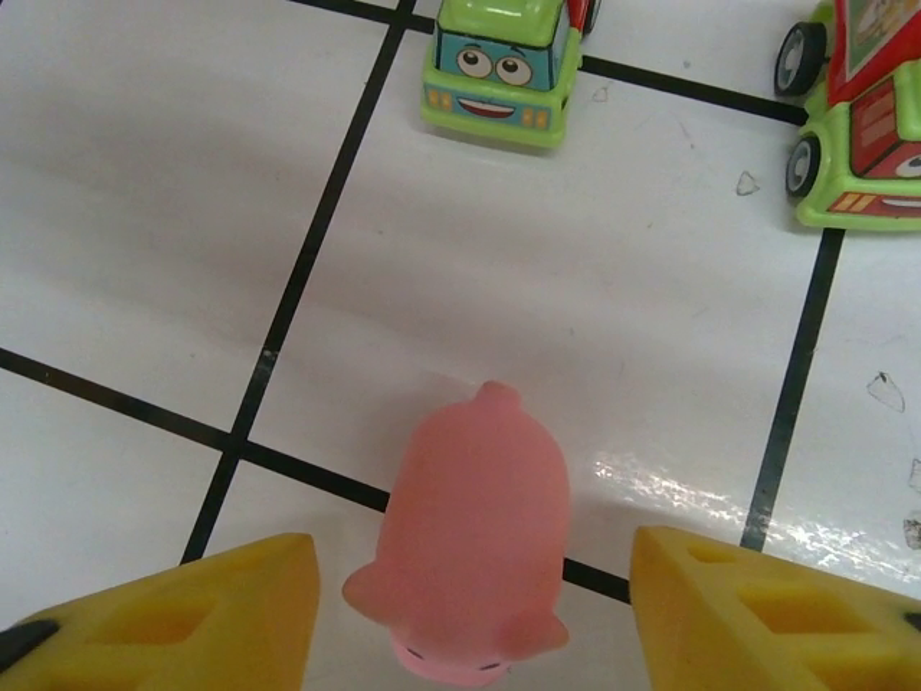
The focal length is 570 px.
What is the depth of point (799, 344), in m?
0.108
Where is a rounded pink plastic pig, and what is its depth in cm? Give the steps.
Pixel: (462, 582)
Opposite edges: (390, 497), (561, 576)
Size in the image = √((561 - 390)² + (576 - 497)²) = 188 px
True size ≈ 3.0 cm
Depth = focal length × true size / size in the image = 570 × 3.0 / 188 = 9.1 cm
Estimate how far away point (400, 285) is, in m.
0.117
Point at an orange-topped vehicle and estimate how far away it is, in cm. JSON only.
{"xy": [852, 56], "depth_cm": 9.4}
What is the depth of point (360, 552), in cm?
11.0
